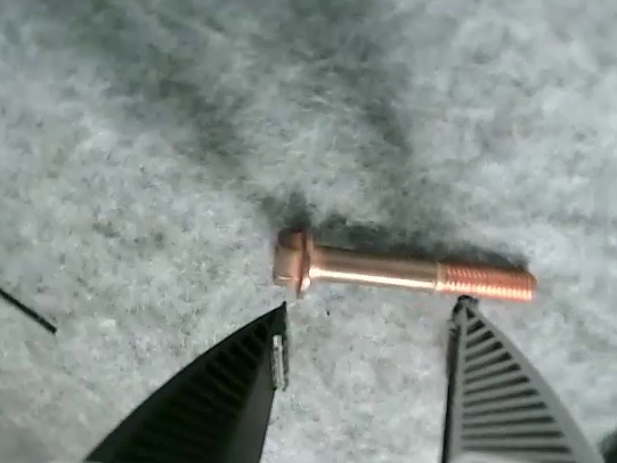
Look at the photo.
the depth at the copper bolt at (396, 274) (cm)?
15.8
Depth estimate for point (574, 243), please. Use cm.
16.2
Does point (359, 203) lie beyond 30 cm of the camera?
No
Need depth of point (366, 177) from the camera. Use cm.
15.5
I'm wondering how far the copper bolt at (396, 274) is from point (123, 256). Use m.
0.088
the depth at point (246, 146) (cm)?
15.2
